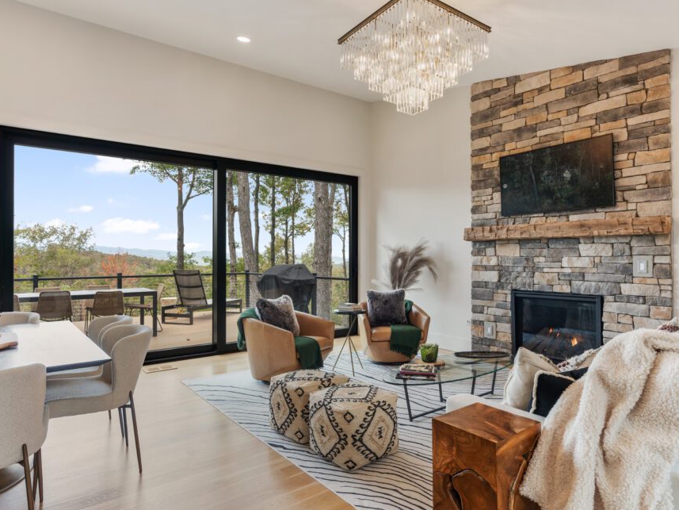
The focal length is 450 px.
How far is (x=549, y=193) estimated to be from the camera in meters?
4.63

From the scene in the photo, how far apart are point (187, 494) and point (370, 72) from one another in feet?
10.4

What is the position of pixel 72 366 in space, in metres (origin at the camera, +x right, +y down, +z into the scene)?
(-1.19, 0.50, 2.05)

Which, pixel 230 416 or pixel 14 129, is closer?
pixel 230 416

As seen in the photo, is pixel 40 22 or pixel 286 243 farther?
pixel 286 243

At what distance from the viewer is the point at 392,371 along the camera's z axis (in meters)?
4.49

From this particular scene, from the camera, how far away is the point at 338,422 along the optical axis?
2514 millimetres

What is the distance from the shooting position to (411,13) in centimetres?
315

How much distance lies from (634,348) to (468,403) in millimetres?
676

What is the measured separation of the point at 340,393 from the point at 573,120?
3.71 meters

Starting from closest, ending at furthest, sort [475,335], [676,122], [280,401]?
[280,401], [676,122], [475,335]

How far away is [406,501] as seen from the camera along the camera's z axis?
7.19ft

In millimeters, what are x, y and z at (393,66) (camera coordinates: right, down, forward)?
(421, -1464, 3468)

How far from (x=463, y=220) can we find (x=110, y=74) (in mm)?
4145

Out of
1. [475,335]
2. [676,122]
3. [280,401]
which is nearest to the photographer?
[280,401]

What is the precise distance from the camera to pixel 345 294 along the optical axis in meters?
6.56

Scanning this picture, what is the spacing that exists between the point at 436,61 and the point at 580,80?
204 centimetres

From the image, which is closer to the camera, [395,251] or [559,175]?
[559,175]

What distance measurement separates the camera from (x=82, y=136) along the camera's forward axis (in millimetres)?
4344

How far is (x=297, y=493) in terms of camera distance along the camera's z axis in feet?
7.53

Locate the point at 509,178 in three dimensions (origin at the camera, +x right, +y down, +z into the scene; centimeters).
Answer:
(190, -85, 496)

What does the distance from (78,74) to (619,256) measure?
5430 millimetres

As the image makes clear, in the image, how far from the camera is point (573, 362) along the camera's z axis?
204cm
